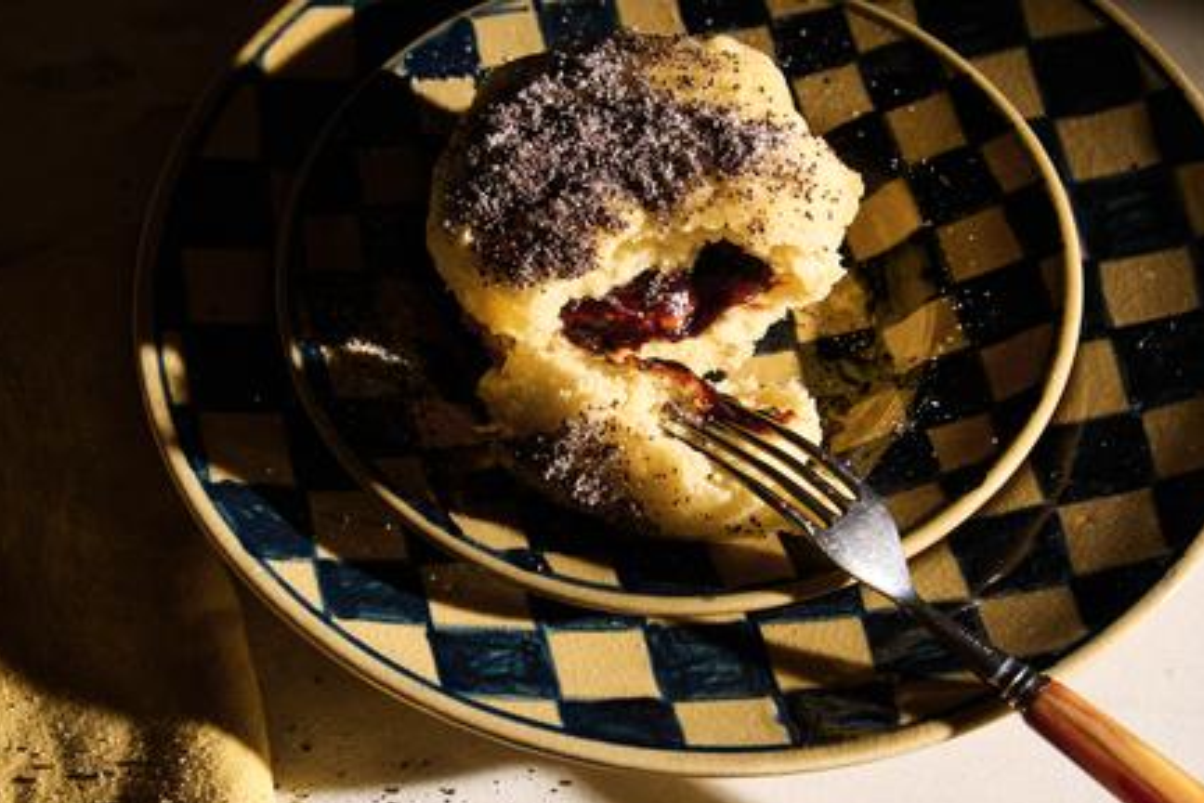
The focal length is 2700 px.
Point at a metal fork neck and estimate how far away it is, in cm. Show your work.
Pixel: (979, 656)
Edges: (896, 598), (1035, 698)
Size in the image = √((1035 − 896)² + (698 − 598)²) = 171 px
Actual size ≈ 3.7 cm
Distance = focal length × actual size ÷ size in the image = 2700 × 3.7 ÷ 171 = 58.4 cm
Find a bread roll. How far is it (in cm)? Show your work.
Pixel: (634, 257)
Edges: (622, 519), (645, 40)
Size in the image = √((645 − 622)² + (519 − 40)²) = 480 px
Actual size ≈ 10.9 cm
Distance = focal length × actual size ÷ size in the image = 2700 × 10.9 ÷ 480 = 61.3 cm
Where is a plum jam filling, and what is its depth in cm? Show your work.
Pixel: (667, 302)
Edges: (567, 335), (767, 266)
Size in the image = √((767 − 567)² + (335 − 266)²) = 212 px
Actual size ≈ 5.0 cm
Distance = focal length × actual size ÷ size in the image = 2700 × 5.0 ÷ 212 = 63.7 cm
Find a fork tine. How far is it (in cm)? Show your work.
Pixel: (756, 480)
Edges: (667, 416), (829, 525)
Size in the image = √((829 − 667)² + (525 − 416)²) = 195 px
Actual size ≈ 4.4 cm
Distance = focal length × actual size ÷ size in the image = 2700 × 4.4 ÷ 195 = 60.9 cm
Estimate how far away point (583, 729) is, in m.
0.588
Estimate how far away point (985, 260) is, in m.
0.642
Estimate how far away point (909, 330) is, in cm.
64.8
